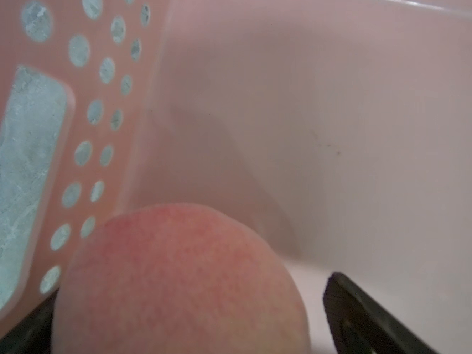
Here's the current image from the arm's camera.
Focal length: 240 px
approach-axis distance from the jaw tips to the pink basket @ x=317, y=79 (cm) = 5.2
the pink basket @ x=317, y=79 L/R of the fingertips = right
